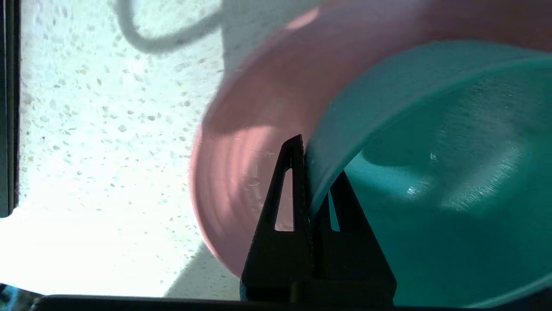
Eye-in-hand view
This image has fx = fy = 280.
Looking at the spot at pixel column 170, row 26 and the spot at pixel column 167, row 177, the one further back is the spot at pixel column 167, row 177.
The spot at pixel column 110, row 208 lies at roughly 0.167 m from the camera.
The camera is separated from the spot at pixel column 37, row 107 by 0.138 m.
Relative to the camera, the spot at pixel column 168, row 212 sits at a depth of 0.169 m.
